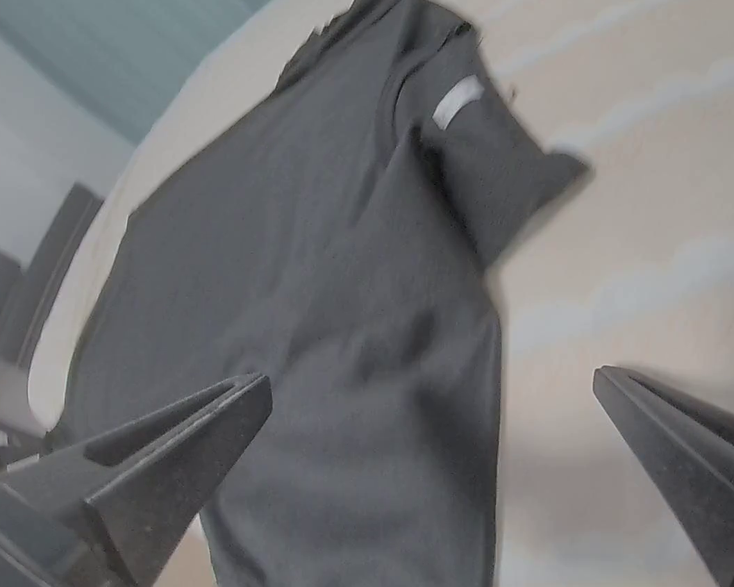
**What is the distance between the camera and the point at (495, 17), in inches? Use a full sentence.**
The z-distance from the camera to the point at (495, 17) is 8 inches.

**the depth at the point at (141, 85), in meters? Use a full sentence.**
The distance between the lens and the point at (141, 85) is 1.81 meters.

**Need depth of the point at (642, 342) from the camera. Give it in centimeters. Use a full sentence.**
The point at (642, 342) lies at roughly 9 centimeters from the camera.

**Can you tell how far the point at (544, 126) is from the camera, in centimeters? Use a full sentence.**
The estimated depth of the point at (544, 126) from the camera is 14 centimeters.

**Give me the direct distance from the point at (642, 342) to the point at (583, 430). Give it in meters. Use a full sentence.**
The segment joining the point at (642, 342) and the point at (583, 430) has a length of 0.03 meters.

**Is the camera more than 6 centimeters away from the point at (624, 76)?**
yes

